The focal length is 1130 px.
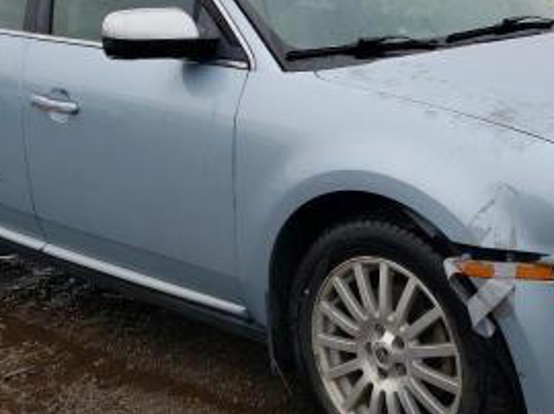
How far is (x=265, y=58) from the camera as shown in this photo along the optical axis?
350 cm

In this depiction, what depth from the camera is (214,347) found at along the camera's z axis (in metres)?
4.53

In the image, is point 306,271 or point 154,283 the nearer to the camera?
point 306,271

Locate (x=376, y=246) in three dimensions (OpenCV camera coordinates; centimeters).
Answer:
(27, 11, 311)

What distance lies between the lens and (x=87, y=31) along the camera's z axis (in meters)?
4.22

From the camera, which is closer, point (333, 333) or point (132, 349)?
point (333, 333)

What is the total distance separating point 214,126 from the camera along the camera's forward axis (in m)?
3.56

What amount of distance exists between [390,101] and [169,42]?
79 cm

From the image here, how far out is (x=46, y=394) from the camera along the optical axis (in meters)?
4.14

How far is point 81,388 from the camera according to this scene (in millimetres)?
4178

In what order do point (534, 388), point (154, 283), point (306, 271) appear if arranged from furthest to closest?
1. point (154, 283)
2. point (306, 271)
3. point (534, 388)

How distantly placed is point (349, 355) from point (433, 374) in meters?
0.36

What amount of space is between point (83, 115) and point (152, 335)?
3.52 feet

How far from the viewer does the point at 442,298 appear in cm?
296

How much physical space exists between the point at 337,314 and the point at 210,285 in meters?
0.59

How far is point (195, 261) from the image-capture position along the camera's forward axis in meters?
3.74

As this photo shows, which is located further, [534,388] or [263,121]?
[263,121]

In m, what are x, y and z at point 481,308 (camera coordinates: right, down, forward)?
(0.51, 0.26, 2.80)

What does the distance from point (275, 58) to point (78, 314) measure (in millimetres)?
1951

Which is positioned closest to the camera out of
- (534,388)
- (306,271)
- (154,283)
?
(534,388)

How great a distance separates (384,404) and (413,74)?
3.16 feet

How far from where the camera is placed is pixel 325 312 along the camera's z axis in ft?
11.0

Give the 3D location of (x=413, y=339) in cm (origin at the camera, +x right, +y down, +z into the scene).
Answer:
(38, 37, 311)
